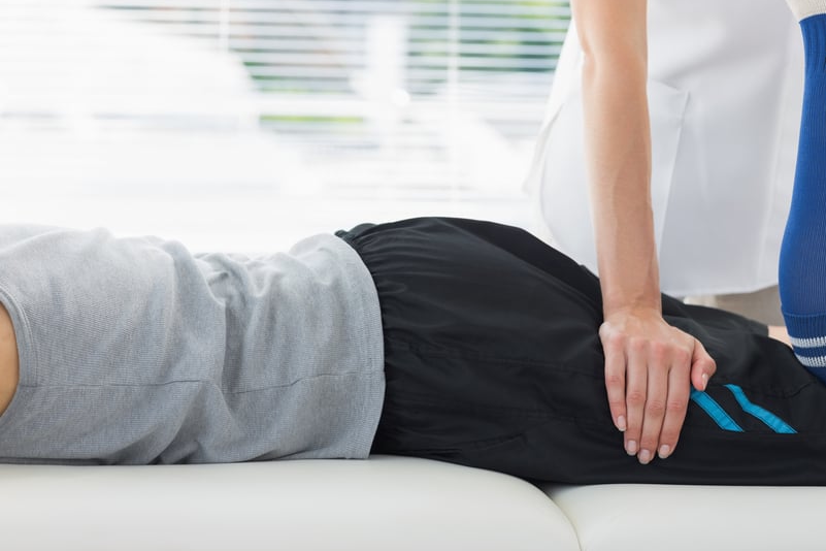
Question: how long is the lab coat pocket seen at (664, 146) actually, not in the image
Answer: It measures roughly 17.9 centimeters.

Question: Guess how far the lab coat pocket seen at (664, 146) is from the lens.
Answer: Depth: 170.3 centimeters.

